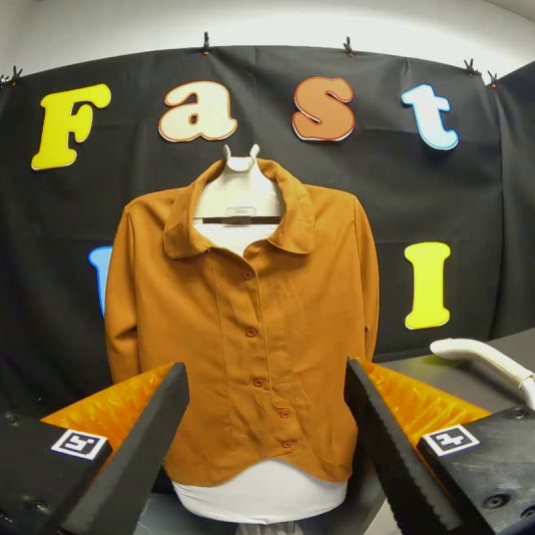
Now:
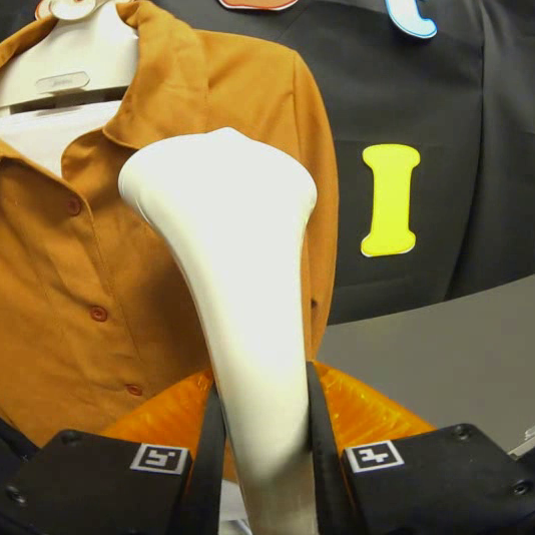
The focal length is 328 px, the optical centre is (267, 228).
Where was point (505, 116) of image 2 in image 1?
[520, 204]
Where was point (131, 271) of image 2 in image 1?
[273, 310]
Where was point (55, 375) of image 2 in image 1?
[208, 373]
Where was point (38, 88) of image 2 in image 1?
[226, 212]
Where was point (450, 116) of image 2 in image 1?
[474, 213]
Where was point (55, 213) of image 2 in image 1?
[236, 278]
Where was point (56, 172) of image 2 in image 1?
[243, 258]
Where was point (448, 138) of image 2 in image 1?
[474, 232]
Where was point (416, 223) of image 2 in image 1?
[449, 302]
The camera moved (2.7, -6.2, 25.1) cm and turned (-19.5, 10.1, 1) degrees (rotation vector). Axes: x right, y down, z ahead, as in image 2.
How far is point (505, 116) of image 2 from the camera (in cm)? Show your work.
Same point in image 1: (520, 204)
Lens distortion: too large to triangulate
Estimated depth: about 76.4 cm
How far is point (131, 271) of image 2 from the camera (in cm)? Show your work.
Same point in image 1: (273, 310)
Lens distortion: too large to triangulate
Estimated depth: about 22.9 cm
